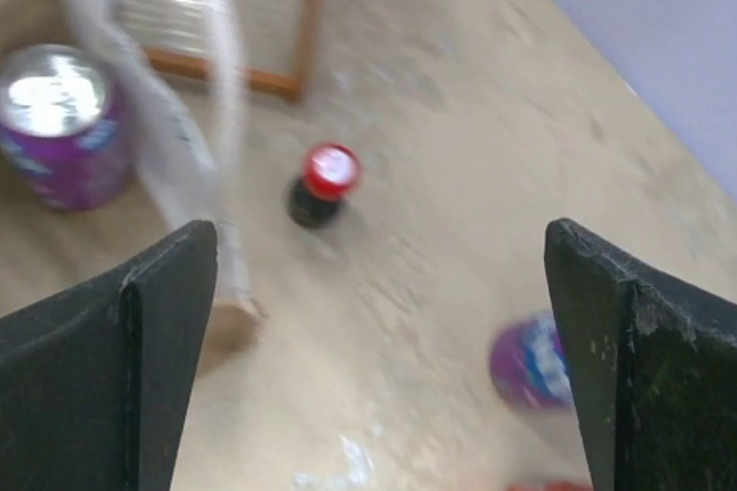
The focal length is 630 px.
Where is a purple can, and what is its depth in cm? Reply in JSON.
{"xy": [58, 112], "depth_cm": 32.1}
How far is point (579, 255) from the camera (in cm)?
12.4
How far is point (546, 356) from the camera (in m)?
0.382
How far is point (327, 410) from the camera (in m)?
0.415
